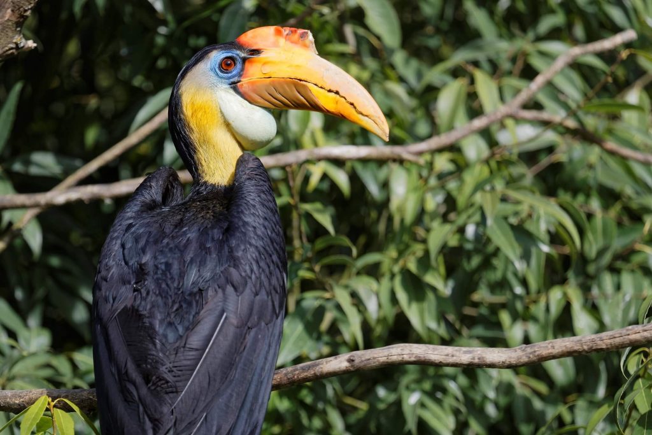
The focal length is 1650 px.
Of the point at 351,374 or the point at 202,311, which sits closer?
the point at 202,311

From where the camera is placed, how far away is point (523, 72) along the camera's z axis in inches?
383

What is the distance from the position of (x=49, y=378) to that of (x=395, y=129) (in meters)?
2.23

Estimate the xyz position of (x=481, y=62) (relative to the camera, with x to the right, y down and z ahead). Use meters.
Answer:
(0.86, -0.86, 9.16)

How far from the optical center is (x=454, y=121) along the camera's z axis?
846 centimetres

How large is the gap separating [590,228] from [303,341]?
1795mm

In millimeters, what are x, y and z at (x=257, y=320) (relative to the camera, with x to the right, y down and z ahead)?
(-228, 343, 5488)

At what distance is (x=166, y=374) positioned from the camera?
199 inches

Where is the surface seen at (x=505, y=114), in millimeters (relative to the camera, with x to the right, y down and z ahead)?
(868, -495, 7965)

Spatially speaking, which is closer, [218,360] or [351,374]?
[218,360]

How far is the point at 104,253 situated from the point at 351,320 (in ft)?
4.64

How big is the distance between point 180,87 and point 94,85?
2911 mm

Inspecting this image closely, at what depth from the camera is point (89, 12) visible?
9.02 m

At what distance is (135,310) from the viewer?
208 inches

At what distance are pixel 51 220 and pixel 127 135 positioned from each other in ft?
2.57

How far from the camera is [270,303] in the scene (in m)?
5.65

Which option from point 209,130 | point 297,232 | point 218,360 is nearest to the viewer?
point 218,360

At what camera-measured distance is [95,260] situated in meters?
8.87

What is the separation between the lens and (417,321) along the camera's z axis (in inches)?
286

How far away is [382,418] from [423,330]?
2.44 ft

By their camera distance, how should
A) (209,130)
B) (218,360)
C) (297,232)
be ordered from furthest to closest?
(297,232) → (209,130) → (218,360)

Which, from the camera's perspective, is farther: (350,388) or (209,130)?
(350,388)

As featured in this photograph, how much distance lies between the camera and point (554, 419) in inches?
311
